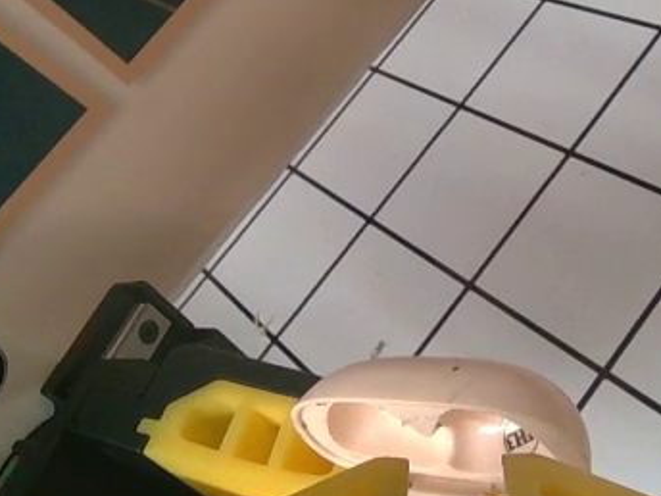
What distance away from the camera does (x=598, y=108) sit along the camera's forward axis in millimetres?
443

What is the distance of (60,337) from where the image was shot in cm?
63.2

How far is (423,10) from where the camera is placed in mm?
591

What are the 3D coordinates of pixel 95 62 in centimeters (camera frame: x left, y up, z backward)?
(16.5, 13.2, -56.2)

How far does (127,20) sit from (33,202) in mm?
148

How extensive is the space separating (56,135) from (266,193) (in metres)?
0.152

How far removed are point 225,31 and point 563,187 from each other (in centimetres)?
30.6

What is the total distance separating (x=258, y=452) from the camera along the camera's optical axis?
0.502ft

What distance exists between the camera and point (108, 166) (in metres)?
0.597

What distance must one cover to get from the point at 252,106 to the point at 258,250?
5.55 inches

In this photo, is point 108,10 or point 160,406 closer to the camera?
point 160,406

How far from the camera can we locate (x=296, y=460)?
0.147m

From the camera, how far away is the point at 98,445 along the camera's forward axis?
0.171m

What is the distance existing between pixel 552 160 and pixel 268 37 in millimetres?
279

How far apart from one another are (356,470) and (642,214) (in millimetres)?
350

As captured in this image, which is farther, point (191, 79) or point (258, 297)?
point (191, 79)

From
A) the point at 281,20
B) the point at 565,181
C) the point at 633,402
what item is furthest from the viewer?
the point at 281,20

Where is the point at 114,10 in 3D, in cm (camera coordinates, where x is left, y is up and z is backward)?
(15.1, 16.8, -55.4)

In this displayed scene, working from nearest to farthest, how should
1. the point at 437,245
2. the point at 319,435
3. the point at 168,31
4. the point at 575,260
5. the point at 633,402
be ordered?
1. the point at 319,435
2. the point at 633,402
3. the point at 575,260
4. the point at 437,245
5. the point at 168,31

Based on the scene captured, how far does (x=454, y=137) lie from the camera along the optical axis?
0.503m

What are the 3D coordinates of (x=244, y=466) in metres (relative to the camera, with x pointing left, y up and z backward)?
(0.016, -0.041, -0.149)

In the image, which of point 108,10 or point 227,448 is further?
point 108,10

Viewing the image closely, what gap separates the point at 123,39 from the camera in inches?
22.30
